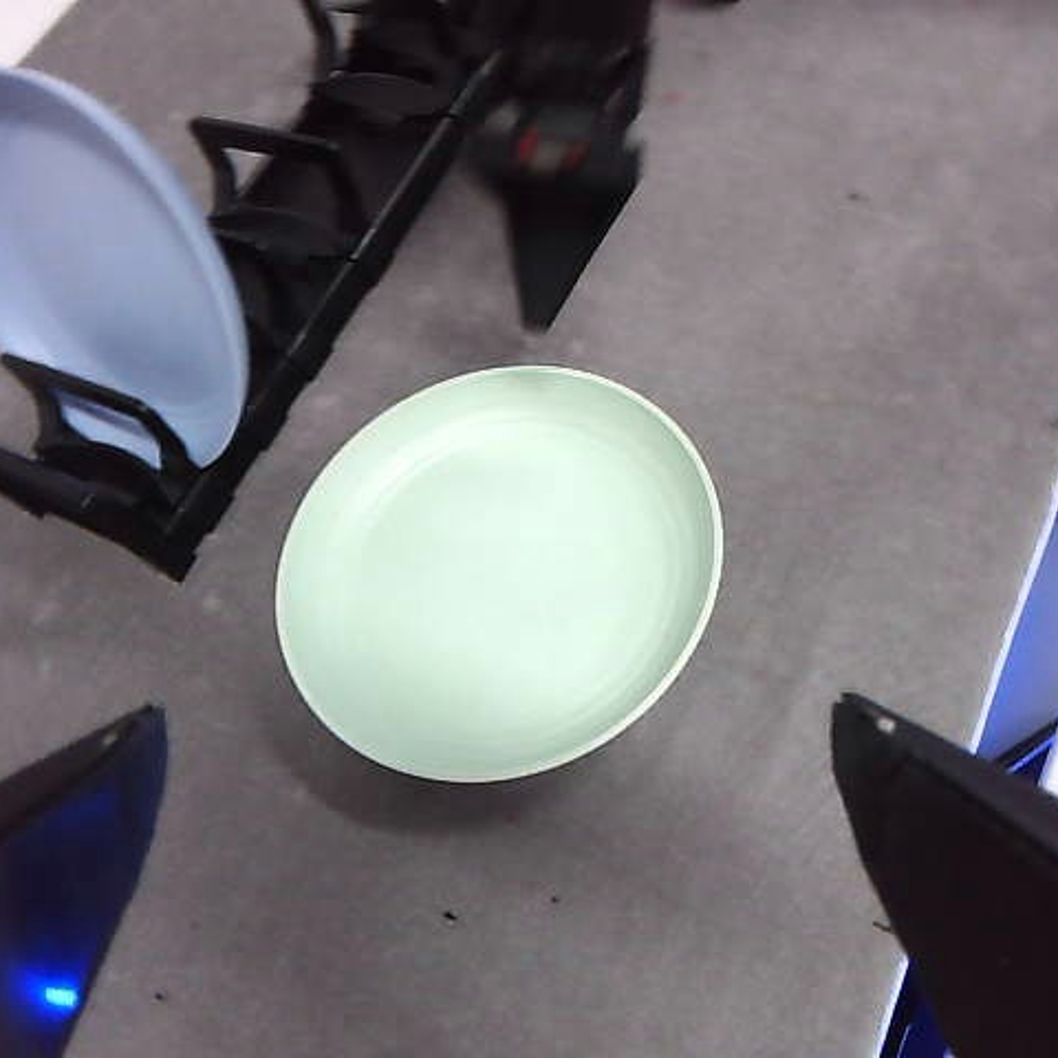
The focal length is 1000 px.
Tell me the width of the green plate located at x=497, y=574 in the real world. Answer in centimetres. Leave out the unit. 20.1
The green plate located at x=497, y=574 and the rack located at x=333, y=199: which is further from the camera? rack
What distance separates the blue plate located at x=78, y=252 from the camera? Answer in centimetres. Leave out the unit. 48.9
